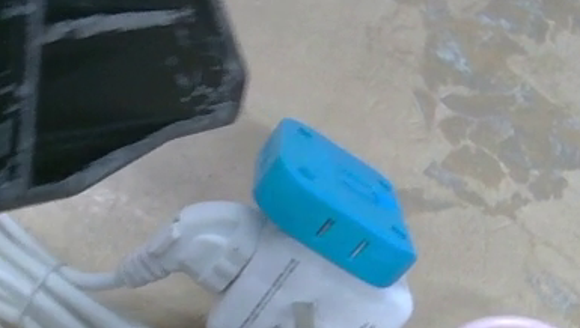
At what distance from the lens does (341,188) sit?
0.213 m

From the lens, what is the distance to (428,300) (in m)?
0.302

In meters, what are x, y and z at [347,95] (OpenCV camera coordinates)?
(0.027, -0.033, 0.344)

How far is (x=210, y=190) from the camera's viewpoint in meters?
0.308

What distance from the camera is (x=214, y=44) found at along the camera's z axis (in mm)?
130

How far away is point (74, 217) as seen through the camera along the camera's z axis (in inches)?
11.45

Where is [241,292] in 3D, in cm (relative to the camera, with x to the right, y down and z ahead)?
(-1.7, 4.4, 22.2)

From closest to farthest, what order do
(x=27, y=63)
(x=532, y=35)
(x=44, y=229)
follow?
1. (x=27, y=63)
2. (x=44, y=229)
3. (x=532, y=35)

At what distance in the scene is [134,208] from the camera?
0.298 metres

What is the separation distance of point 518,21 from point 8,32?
1.141 feet

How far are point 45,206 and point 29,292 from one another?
55 mm

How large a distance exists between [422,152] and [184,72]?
22.8 centimetres

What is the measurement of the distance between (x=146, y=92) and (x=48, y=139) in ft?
0.077

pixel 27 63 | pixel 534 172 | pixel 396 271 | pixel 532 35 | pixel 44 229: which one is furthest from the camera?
pixel 532 35

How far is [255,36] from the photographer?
1.150 feet

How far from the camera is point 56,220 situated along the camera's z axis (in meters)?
0.289

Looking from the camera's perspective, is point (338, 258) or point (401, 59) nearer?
point (338, 258)

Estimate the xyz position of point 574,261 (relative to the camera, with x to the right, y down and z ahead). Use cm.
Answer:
(13.2, 4.7, 32.3)

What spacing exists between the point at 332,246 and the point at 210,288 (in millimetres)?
50

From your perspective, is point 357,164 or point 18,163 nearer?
point 18,163

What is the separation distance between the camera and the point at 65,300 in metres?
0.247

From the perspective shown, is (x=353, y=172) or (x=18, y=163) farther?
(x=353, y=172)

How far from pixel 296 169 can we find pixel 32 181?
0.125 m
